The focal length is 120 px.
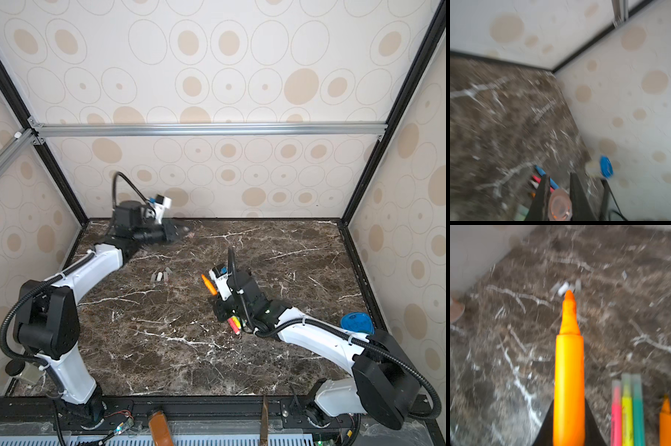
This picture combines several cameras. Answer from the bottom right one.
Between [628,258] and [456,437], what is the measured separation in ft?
1.831

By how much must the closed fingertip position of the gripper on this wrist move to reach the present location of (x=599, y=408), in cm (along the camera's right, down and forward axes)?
(6.0, 6.6, 11.2)

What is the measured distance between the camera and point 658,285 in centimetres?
26.6

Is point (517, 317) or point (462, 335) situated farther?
point (462, 335)

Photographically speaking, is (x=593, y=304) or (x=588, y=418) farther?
(x=593, y=304)

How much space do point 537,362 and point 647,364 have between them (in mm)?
216

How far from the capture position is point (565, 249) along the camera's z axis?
1.397 feet

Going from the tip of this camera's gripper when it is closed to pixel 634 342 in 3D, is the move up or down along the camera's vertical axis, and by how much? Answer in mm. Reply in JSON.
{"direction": "up", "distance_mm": 38}

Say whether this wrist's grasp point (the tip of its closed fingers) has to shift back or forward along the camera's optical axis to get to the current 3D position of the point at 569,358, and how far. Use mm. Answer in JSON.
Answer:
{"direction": "back", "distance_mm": 33}

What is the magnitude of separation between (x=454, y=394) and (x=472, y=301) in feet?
0.948

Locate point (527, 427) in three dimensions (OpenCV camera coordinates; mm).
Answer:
(-59, 155, 231)

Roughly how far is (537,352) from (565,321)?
0.758ft

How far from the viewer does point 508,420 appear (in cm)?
24.7

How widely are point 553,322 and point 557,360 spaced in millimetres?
249

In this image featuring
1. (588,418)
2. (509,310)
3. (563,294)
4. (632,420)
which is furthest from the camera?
(509,310)

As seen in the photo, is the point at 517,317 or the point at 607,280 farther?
the point at 517,317

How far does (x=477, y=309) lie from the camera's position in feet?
1.399

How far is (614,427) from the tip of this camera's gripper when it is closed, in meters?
0.140

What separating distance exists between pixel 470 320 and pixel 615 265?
460mm

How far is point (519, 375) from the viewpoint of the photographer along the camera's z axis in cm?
27.8

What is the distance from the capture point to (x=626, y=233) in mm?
370

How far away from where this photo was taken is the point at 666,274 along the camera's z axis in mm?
272

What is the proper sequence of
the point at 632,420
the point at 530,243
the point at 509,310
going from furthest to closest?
the point at 530,243, the point at 509,310, the point at 632,420

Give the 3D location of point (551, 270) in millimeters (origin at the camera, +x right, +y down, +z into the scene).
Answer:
(-26, -193, 398)

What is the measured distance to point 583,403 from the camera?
61 millimetres

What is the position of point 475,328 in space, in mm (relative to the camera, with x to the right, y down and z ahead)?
(-254, -21, 390)

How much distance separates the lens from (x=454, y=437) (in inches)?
10.50
